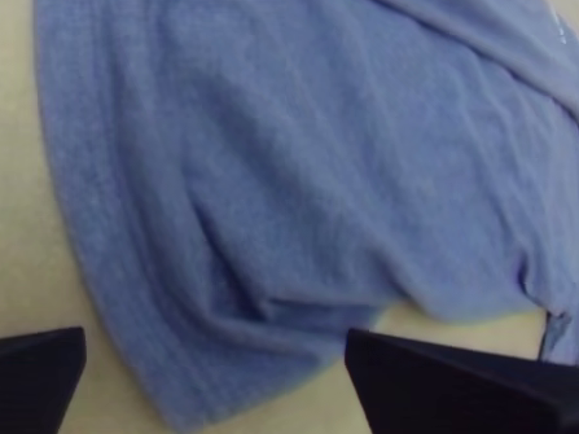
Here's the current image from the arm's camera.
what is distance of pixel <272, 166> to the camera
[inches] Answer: Somewhere near 6.2in.
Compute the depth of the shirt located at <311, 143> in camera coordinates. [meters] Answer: The camera is 0.170m from the shirt located at <311, 143>.
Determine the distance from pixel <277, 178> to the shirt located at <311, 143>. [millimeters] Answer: Approximately 23mm.
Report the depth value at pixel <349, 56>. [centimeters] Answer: 19.7cm from the camera.
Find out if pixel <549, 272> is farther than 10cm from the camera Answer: Yes.
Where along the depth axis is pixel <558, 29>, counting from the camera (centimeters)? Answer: Looks like 36.4cm.
